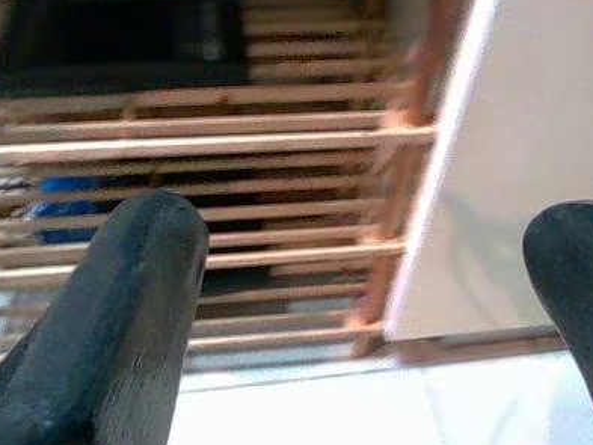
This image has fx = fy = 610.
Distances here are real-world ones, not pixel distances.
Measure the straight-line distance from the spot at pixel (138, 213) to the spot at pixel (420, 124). 52.3 cm
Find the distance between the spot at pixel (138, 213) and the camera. 9.3 cm
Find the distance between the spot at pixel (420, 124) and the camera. 58.7 cm
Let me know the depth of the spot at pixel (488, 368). 85.8 cm
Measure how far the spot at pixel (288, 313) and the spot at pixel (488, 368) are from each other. 29.2 cm
